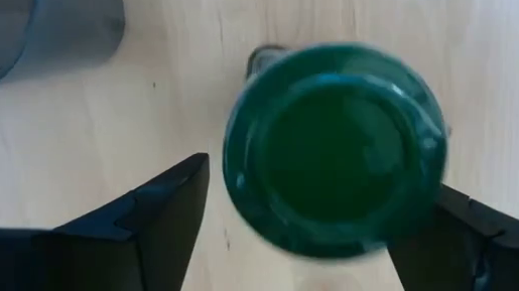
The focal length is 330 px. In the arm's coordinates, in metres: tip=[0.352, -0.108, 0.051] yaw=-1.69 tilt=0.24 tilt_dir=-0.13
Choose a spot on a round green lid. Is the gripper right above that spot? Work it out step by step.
Round green lid: pixel (334, 150)
Where the gripper would land: (288, 170)
Offset right in the image ≈ 0.005 m
Offset up in the image ≈ 0.017 m
Image right, in the arm's axes = (cos(yaw), sin(yaw)) = (cos(-1.69), sin(-1.69)) = (-0.119, -0.993)
Image up, in the arm's axes = (-sin(yaw), cos(yaw)) = (0.993, -0.119)
Move = offset right · image right + offset up · image up = 0.005 · (-0.119, -0.993) + 0.017 · (0.993, -0.119) = (0.016, -0.007) m
New position = tip + move = (0.352, -0.108) + (0.016, -0.007) = (0.368, -0.115) m
Length of the move = √(0.016² + (-0.007)²) = 0.017 m
Lined up (within 0.02 m)? 0.017 < 0.02, so yes
